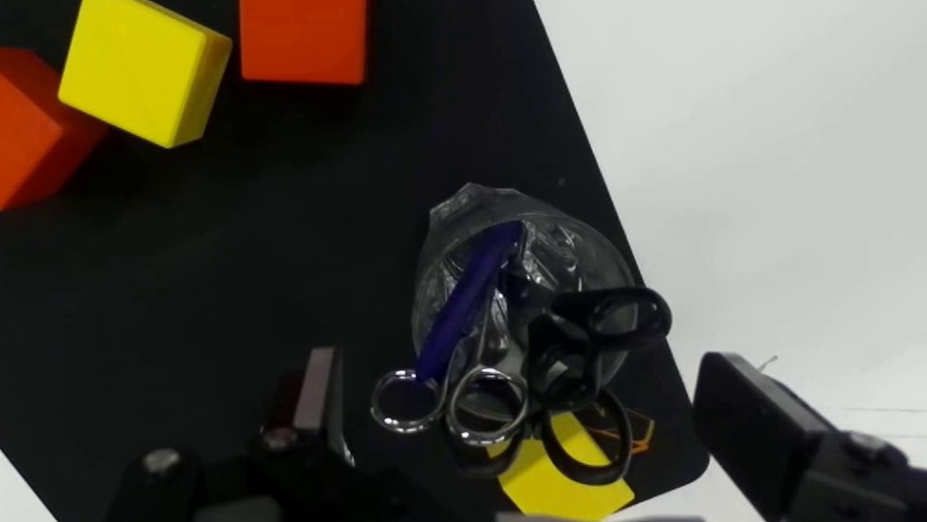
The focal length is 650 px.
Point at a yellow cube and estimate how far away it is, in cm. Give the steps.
Position in the image: (147, 58)
Endpoints: (117, 126), (165, 9)
Apparent size = sqrt((165 - 117)^2 + (126 - 9)^2) = 126 px
Physical size ≈ 5.1 cm
Depth = focal length * physical size / apparent size = 650 * 5.1 / 126 = 26.3 cm
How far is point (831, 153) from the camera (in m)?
0.324
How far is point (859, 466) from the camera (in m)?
0.108
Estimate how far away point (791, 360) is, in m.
0.361
